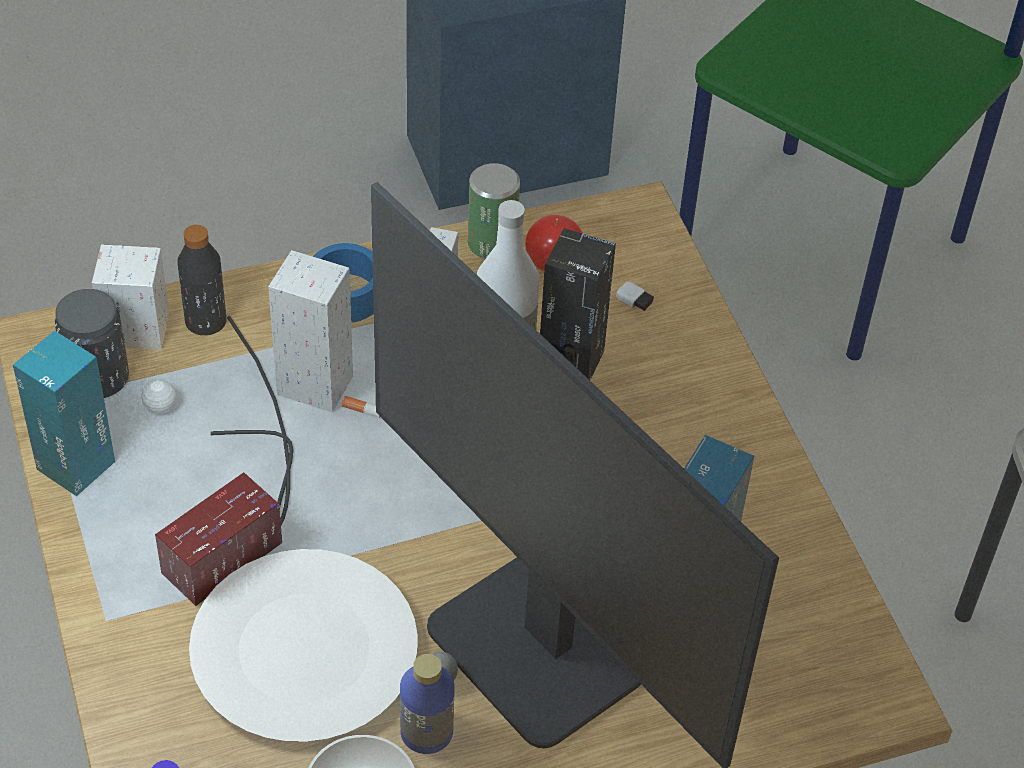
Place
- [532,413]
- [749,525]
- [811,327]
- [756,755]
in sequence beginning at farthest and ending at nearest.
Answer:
[811,327] → [749,525] → [756,755] → [532,413]

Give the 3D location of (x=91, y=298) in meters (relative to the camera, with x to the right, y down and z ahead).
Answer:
(-0.512, -0.104, 2.485)

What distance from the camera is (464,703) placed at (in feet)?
7.498

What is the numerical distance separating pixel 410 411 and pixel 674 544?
1.503 feet

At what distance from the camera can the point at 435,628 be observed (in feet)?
7.666

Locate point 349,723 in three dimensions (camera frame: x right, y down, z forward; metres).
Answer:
(-0.179, 0.374, 2.246)

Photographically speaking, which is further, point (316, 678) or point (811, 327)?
point (811, 327)

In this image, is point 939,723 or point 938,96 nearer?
point 939,723

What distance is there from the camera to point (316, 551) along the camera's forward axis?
239.2cm

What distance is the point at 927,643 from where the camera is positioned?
3.291m

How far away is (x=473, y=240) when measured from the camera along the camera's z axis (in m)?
2.713

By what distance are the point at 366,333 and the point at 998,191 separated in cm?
178.3

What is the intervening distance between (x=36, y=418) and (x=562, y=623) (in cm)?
66.0

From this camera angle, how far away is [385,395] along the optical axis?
2.317 m

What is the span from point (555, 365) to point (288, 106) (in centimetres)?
222.8

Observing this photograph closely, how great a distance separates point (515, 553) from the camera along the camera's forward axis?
2239 millimetres

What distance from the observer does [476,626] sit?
2.340 meters
